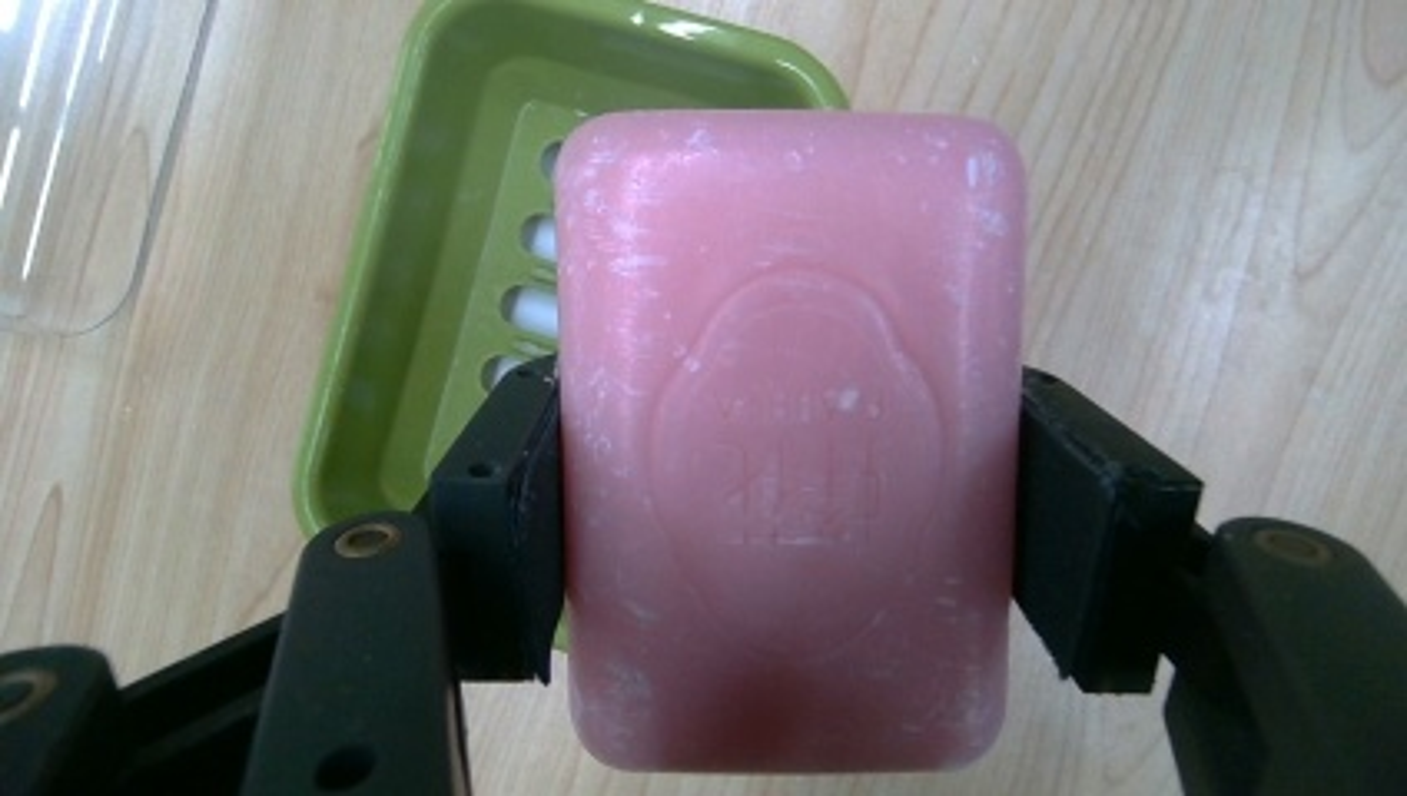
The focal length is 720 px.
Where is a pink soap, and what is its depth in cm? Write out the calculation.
Position in the image: (788, 240)
Endpoints: (565, 442), (1013, 442)
Apparent size = 1013 − 565 = 448 px
Actual size ≈ 4.5 cm
Distance = focal length × actual size / apparent size = 720 × 4.5 / 448 = 7.2 cm
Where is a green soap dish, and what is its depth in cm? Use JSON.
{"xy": [516, 64], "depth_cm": 15.1}
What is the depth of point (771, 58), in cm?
13.4
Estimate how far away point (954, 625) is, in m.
0.073
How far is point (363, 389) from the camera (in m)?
0.151
